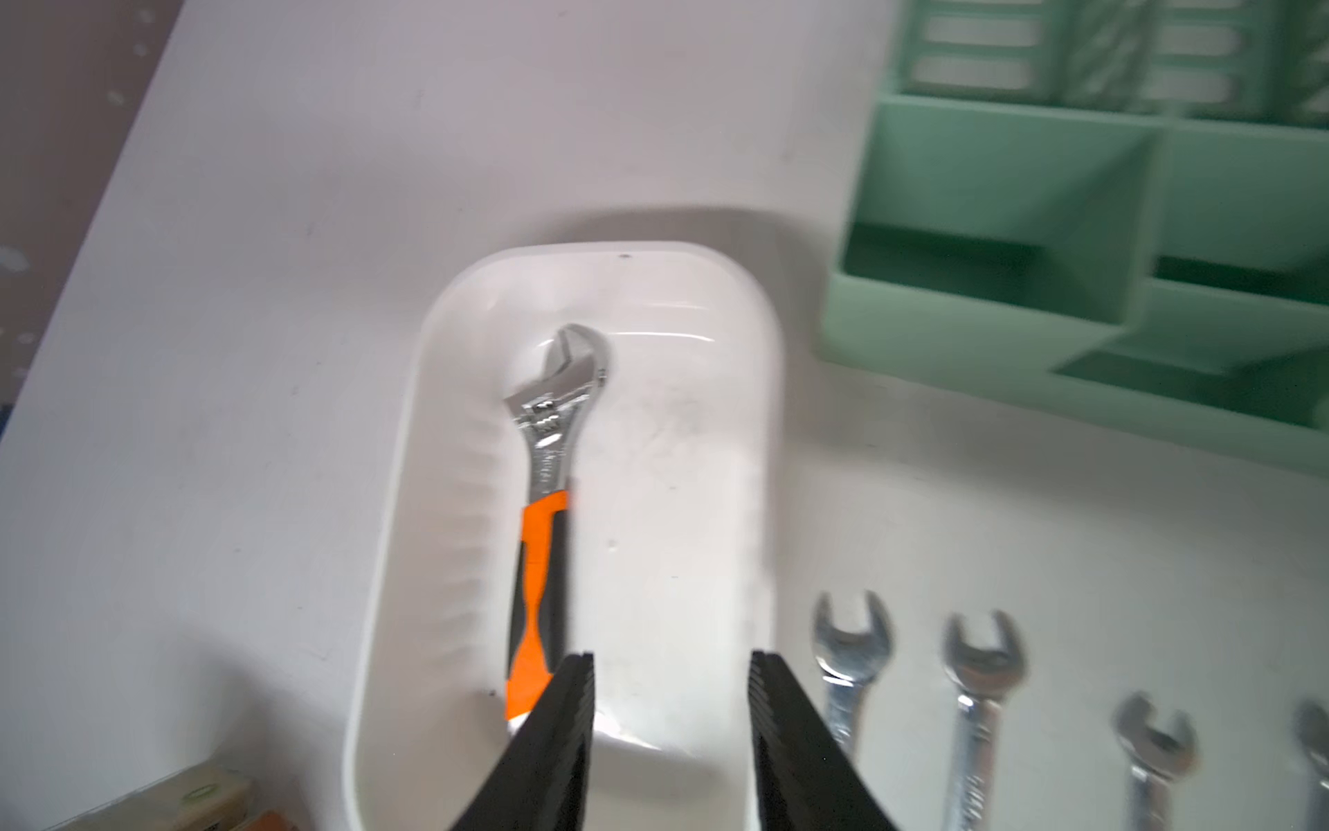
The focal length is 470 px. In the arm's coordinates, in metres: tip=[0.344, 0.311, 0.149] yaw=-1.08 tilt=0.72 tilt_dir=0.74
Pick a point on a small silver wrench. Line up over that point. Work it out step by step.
Small silver wrench: pixel (1160, 754)
Spot straight below the gripper: (725, 593)
Offset right in the picture ≈ 0.167 m
Offset up in the picture ≈ -0.051 m
Picture right, in the arm's axes = (cos(yaw), sin(yaw)) = (cos(-1.08), sin(-1.08)) = (0.471, -0.882)
Picture up, in the arm's axes = (-sin(yaw), cos(yaw)) = (0.882, 0.471)
Move = offset right * picture right + offset up * picture up = 0.167 * (0.471, -0.882) + (-0.051) * (0.882, 0.471) = (0.034, -0.171) m
Goal = tip + move = (0.344, 0.311) + (0.034, -0.171) = (0.378, 0.140) m
Length of the move = sqrt(0.034^2 + (-0.171)^2) = 0.174 m
Lined up already (within 0.02 m)? 0.174 >= 0.02, so no
